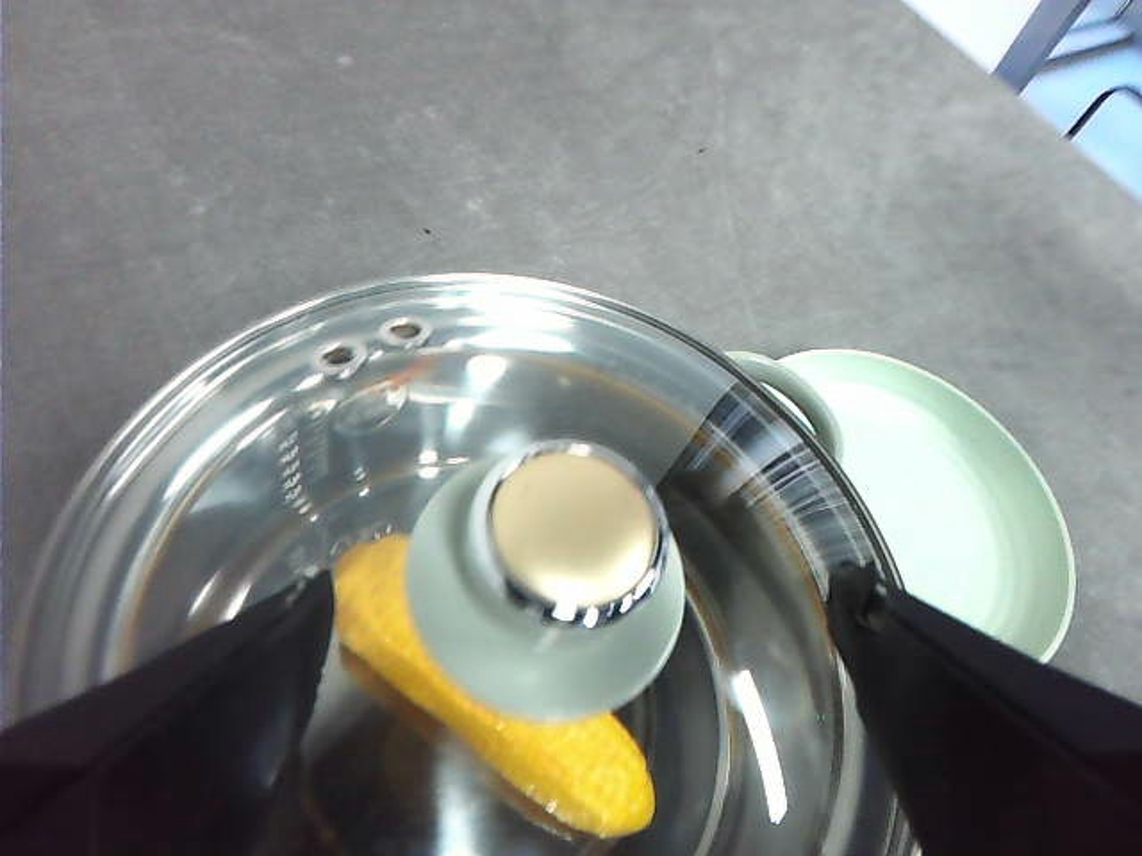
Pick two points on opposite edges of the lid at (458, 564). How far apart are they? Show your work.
Physical size ≈ 24.2 cm
Endpoints: (40, 564), (889, 564)
Size in pixels = 889 - 40 = 849 px
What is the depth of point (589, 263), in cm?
50.5
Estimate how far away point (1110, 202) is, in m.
0.694
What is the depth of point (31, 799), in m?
0.068
